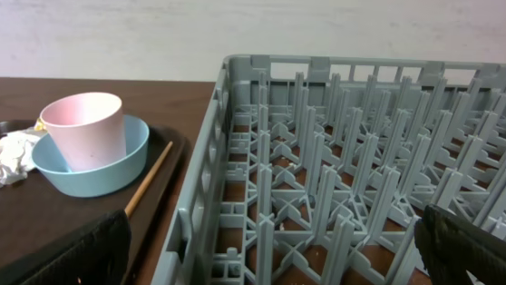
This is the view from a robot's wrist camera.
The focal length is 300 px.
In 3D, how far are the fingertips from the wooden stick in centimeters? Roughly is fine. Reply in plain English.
About 25 centimeters from the wooden stick.
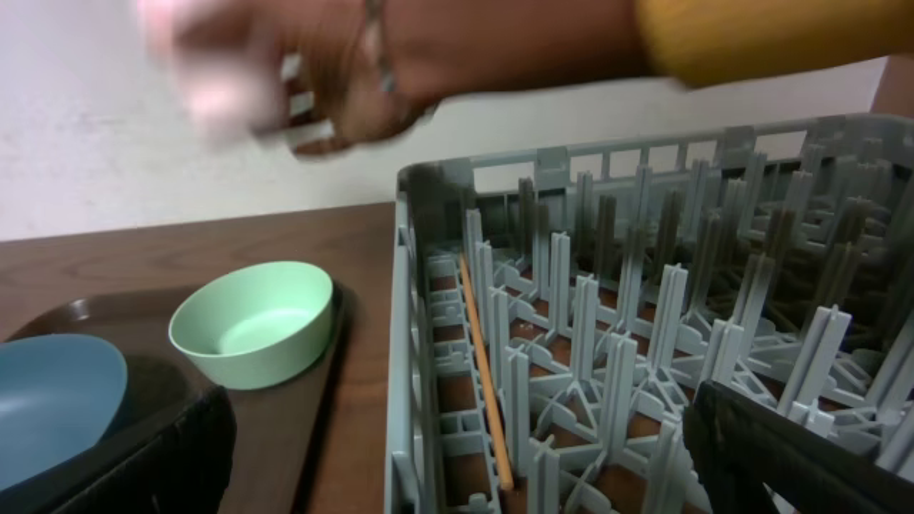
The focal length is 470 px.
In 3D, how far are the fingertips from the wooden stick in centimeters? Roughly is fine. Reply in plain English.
About 18 centimeters from the wooden stick.
